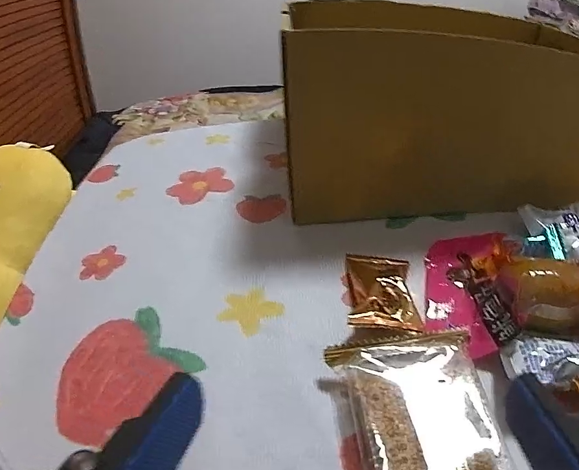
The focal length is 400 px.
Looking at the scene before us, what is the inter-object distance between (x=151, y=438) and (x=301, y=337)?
11.3 centimetres

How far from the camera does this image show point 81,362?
0.587ft

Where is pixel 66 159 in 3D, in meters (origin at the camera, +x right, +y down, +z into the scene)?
(-0.563, -0.194, 0.870)

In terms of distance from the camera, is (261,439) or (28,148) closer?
(261,439)

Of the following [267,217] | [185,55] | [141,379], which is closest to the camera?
[141,379]

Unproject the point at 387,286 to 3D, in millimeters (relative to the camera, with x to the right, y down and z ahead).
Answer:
(46, 24, 183)

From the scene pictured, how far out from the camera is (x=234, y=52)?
75.26 inches

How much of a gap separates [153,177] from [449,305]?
10.25 inches

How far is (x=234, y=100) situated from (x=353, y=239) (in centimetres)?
115.4

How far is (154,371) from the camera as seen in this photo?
6.83 inches

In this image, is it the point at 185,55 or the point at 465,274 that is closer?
the point at 465,274

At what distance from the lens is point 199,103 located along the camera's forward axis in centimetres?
124.8

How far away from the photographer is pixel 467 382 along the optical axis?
0.435 ft

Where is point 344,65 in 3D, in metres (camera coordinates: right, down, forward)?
(0.025, -0.087, 0.189)

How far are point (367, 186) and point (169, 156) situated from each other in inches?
8.21

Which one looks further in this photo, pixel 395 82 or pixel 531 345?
pixel 395 82

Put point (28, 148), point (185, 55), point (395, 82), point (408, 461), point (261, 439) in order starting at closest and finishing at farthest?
point (408, 461) → point (261, 439) → point (395, 82) → point (28, 148) → point (185, 55)

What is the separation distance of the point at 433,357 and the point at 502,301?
50mm

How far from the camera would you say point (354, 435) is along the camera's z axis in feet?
0.462

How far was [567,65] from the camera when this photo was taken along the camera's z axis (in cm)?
17.9

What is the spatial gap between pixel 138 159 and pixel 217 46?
1.778 m

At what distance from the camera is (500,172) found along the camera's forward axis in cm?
23.1

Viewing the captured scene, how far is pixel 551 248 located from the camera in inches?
7.20
